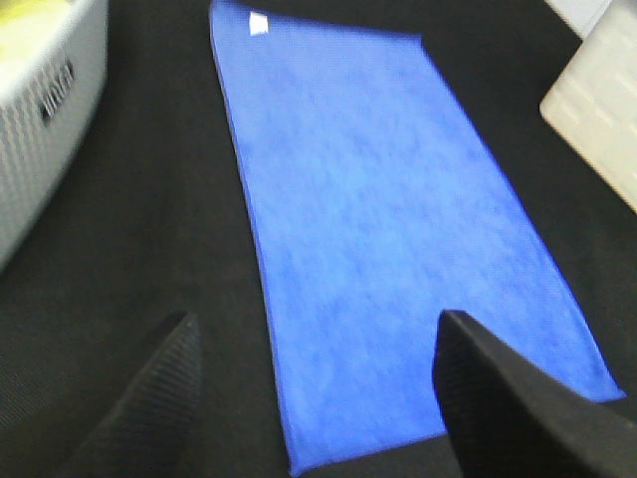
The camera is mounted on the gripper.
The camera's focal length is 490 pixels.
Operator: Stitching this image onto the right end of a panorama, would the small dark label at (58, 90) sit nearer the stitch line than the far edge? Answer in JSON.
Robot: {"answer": "yes"}
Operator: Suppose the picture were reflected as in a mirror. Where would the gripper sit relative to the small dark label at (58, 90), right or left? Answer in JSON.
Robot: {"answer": "left"}
